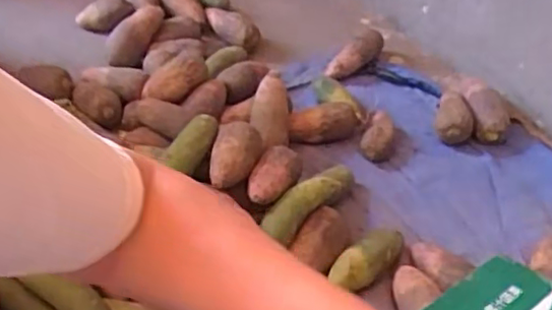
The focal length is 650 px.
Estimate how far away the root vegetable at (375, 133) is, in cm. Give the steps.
Opposite edges: (377, 110), (377, 162)
Real size ≈ 10.6 cm
Size in pixels = 162 − 110 = 52 px
Depth = focal length × real size / size in pixels = 650 × 10.6 / 52 = 132.5 cm
